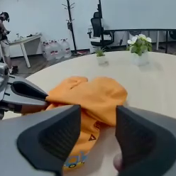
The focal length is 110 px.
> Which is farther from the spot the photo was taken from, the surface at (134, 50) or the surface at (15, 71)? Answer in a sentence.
My answer is the surface at (15, 71).
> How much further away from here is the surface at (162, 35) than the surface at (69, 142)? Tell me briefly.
Estimated 2.21 m.
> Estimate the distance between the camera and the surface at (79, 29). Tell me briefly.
Roughly 2.71 m from the viewpoint.
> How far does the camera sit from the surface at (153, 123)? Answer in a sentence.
It's roughly 0.07 m from the lens.
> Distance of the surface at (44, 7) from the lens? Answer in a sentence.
Its depth is about 2.48 m.
